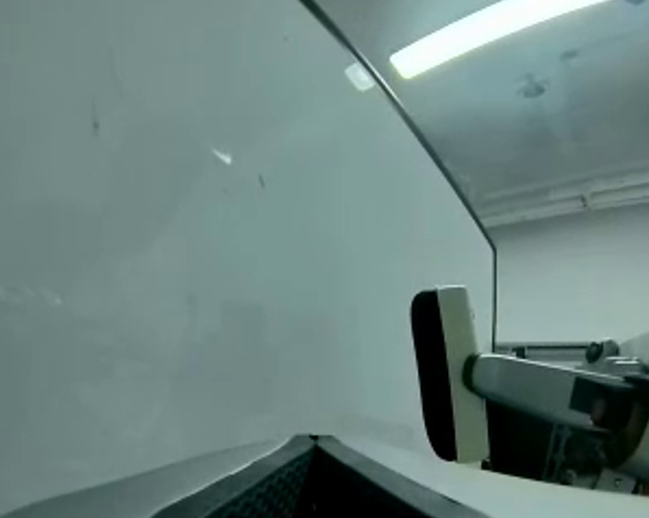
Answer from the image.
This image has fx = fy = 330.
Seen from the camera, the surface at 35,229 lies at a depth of 5.3 inches.
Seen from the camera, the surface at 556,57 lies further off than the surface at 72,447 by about 51.2 inches.
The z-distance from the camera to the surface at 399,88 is 82.1 inches.
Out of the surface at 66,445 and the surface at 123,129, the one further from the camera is the surface at 123,129.
